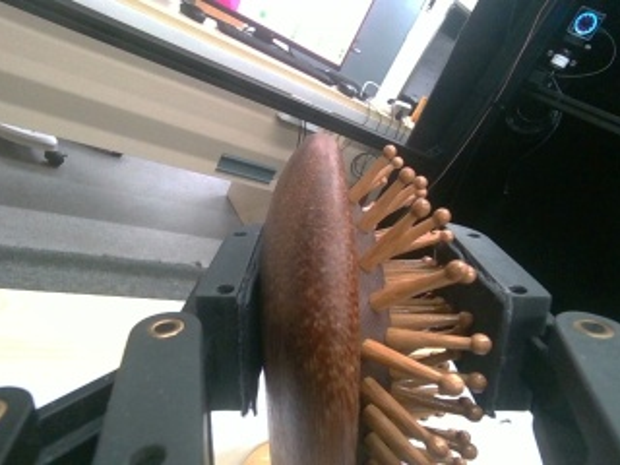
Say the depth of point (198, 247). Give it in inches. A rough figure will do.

Its depth is about 63 in.

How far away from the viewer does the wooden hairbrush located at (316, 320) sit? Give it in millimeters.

72 mm from the camera.

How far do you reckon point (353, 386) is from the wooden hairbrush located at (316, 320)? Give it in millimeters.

That's roughly 13 mm.

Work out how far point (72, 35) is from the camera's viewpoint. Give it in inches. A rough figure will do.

Estimated at 41 in.

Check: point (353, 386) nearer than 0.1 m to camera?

Yes

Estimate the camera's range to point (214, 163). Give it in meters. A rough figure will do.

Maybe 1.40 m.

